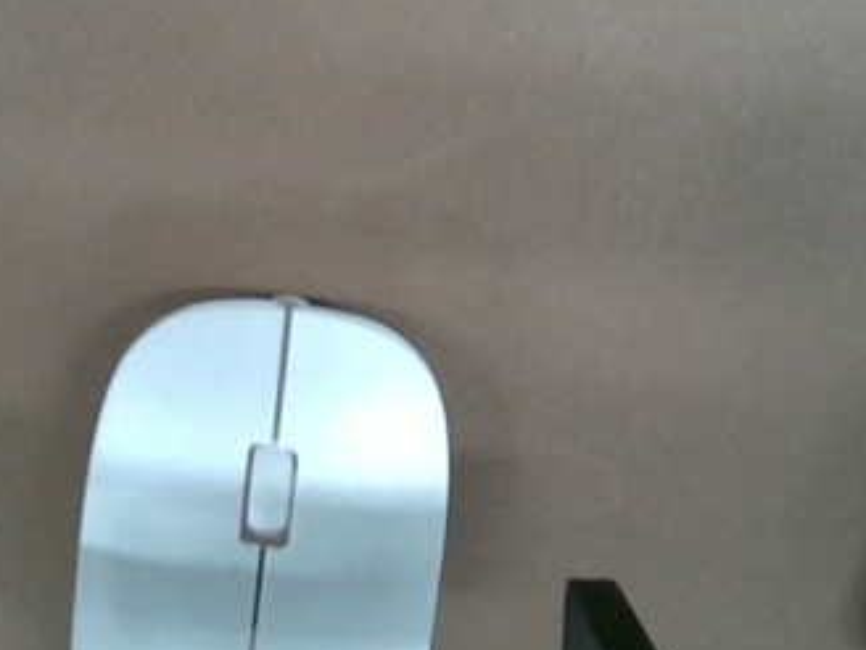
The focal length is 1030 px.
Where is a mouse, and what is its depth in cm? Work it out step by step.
Pixel: (262, 519)
Edge pixels: (78, 565), (435, 605)
Span in the image = √((435 - 78)² + (605 - 565)²) = 359 px
Real span ≈ 5.5 cm
Depth = focal length · real span / span in the image = 1030 · 5.5 / 359 = 15.8 cm
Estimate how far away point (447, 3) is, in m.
0.15
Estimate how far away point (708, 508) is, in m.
0.18
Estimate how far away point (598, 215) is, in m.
0.16
